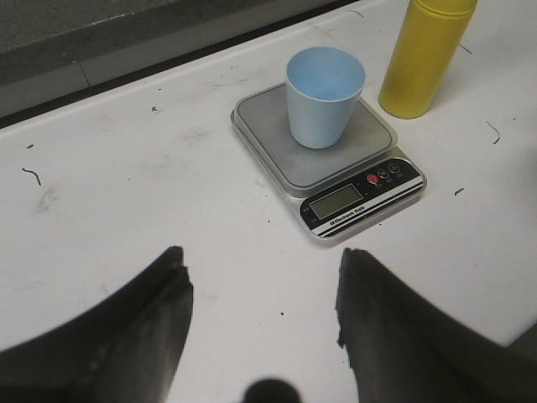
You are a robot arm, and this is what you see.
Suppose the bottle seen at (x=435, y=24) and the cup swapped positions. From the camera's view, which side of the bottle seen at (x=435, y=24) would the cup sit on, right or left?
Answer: right
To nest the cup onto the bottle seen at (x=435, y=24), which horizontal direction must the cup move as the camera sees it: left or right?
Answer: right
